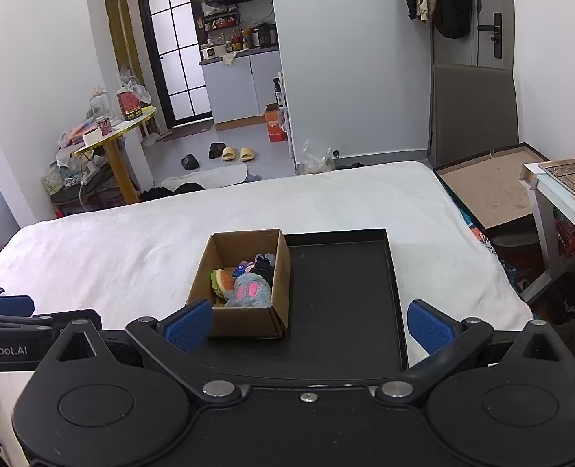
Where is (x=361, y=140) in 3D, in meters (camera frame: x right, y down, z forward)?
(0.446, -0.569, 1.763)

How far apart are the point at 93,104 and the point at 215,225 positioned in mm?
1052

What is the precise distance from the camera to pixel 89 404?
45 millimetres

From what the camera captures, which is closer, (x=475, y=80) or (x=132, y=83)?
(x=475, y=80)

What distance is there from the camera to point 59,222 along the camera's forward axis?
1010mm

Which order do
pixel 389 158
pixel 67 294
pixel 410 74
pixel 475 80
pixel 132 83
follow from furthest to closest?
pixel 389 158, pixel 410 74, pixel 132 83, pixel 475 80, pixel 67 294

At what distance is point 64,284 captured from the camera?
71.0cm

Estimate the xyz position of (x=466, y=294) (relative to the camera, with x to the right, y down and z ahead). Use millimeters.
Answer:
(323, 113, 477)

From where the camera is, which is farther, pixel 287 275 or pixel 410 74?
pixel 410 74

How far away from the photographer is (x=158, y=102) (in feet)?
9.755

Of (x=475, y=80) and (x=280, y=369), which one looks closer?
(x=280, y=369)

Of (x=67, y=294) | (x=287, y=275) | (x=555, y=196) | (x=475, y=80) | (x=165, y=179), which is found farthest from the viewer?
(x=165, y=179)

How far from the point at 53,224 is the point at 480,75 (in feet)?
5.675

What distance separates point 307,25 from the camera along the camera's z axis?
4.464 ft

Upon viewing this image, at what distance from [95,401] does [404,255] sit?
62.0 cm

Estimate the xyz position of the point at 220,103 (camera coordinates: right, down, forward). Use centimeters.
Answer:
(-65.0, -122.9, 266.5)

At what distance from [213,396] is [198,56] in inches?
133.67

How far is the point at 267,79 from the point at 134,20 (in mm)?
1731

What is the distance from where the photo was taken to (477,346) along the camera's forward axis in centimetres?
6.8

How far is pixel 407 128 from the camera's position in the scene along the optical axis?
1.706 m

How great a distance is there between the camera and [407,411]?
48 millimetres

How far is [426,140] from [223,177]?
1.340 metres

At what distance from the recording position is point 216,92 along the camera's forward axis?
2.594 metres
